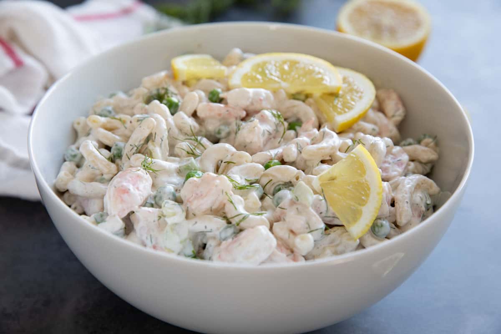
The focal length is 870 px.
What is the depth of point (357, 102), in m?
0.479
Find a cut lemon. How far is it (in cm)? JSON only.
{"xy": [287, 73], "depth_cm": 49.0}
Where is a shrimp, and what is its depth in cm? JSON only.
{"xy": [247, 246], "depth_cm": 37.6}
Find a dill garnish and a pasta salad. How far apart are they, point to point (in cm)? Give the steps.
Dill garnish: pixel (278, 121), depth ≈ 46.3 cm
Pasta salad: pixel (244, 163), depth ≈ 43.0 cm
Offset across the image ≈ 2.9 cm
Depth offset = 46.3 − 43.0 = 3.3 cm
Total distance = √(offset across the image² + depth offset²) = √(2.9² + 3.3²) = 4.4 cm
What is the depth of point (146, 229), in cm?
39.2
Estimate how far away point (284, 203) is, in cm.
40.0
